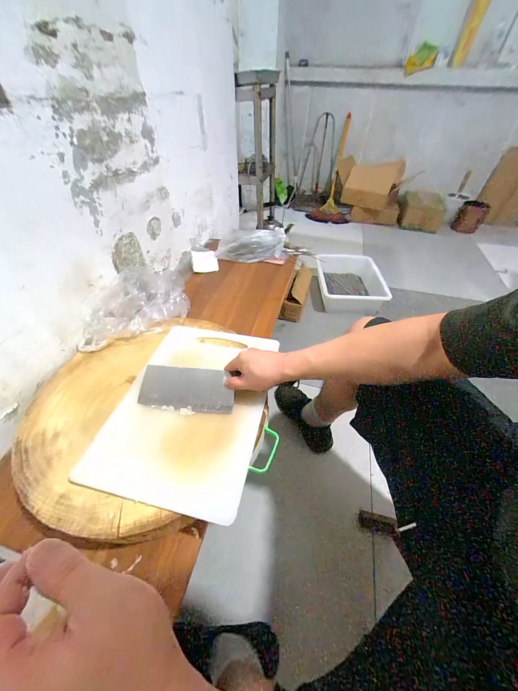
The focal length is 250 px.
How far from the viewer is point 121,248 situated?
68.2cm

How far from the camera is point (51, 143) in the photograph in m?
0.460

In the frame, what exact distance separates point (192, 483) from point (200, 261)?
76.8 cm

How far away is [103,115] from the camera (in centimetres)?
54.9

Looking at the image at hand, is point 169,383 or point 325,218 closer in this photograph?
point 169,383

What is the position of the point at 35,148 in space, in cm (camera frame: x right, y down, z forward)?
(-38.8, -34.3, 44.0)

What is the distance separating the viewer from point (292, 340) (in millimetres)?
1274

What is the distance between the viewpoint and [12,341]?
45.8 centimetres

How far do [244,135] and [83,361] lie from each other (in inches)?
56.21

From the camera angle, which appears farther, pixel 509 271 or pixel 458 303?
pixel 509 271

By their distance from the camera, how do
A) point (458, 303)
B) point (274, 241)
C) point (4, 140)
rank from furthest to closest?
point (458, 303) > point (274, 241) > point (4, 140)

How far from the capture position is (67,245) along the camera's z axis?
53.3 centimetres

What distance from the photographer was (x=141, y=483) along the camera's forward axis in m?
0.394

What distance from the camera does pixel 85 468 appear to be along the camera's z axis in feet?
1.335

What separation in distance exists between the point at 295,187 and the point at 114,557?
2.661 metres

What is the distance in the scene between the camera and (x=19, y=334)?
1.529 feet

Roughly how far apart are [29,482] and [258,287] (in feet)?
2.932

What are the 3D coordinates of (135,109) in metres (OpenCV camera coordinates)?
(-0.302, -0.578, 0.621)

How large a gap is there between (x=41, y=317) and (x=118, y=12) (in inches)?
25.62

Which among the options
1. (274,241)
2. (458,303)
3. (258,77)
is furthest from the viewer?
(458,303)

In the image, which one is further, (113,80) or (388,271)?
(388,271)

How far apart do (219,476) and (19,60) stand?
0.725 metres

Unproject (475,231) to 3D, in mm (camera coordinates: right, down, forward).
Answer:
(1721, -911, 2014)
